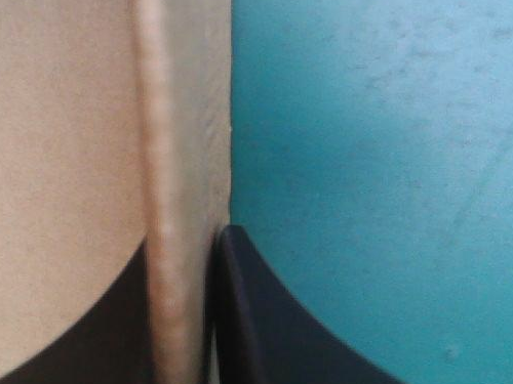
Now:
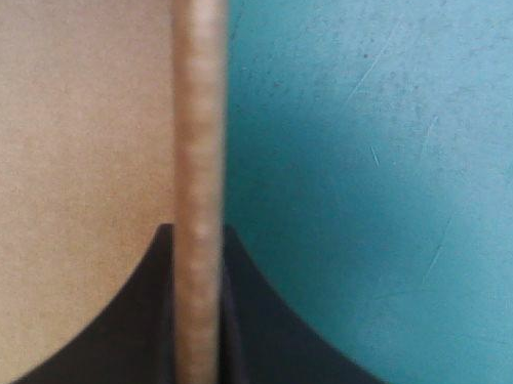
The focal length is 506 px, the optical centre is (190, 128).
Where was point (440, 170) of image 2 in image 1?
[330, 273]
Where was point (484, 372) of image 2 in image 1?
out of view
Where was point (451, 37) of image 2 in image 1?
[328, 57]
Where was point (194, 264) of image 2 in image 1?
moved
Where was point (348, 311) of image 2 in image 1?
out of view
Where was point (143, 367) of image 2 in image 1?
on the gripper
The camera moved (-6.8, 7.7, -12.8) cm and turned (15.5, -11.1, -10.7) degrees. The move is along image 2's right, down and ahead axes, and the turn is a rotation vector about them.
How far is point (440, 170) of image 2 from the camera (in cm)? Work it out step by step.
Same point in image 1: (330, 273)
Lens distortion: small
Corrected for the turn = (330, 273) rotated by (-15.5, 11.1, 10.7) degrees = (420, 498)
Parallax in y = 498 - 170 = 328 px
Pixels from centre = 498 - 128 = 370 px
Depth = (focal length * move down - pixels from centre * move ahead) / parallax = (506 * 7.7 - 370 * (-12.8)) / 328 = (3896.2 - (-4736)) / 328 = 8632.2 / 328 = 26.3 cm
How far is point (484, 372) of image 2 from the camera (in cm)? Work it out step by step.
Same point in image 1: out of view, so can't triangulate
Depth ≈ 24.7 cm
